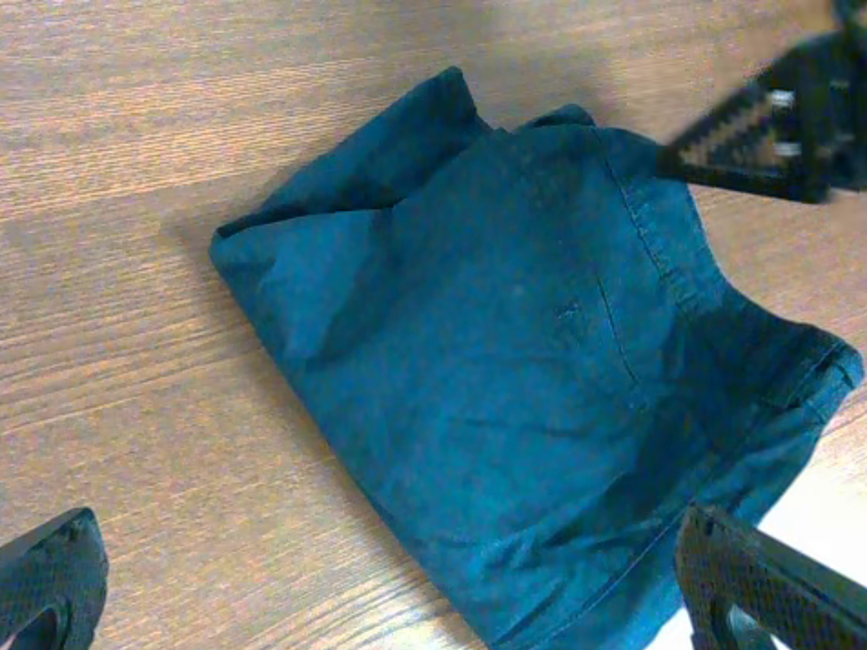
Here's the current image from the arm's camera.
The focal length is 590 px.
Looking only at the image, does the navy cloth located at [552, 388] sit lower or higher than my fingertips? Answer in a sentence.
In the image, the navy cloth located at [552, 388] appears higher than the fingertips.

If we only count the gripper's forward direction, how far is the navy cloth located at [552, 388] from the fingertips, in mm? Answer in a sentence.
Only counting the approach direction, the navy cloth located at [552, 388] is forward of the fingertip plane by 222 millimeters.

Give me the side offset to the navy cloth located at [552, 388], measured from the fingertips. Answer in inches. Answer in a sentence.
The off-center distance of the navy cloth located at [552, 388] from the gripper centerline is 3.6 inches to the right.

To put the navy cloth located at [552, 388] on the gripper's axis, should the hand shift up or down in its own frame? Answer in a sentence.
To aim directly at the navy cloth located at [552, 388], the end effector must shift, in its own frame, down.

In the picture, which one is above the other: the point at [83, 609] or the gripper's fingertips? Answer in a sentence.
In the picture, the gripper's fingertips are above the point at [83, 609].

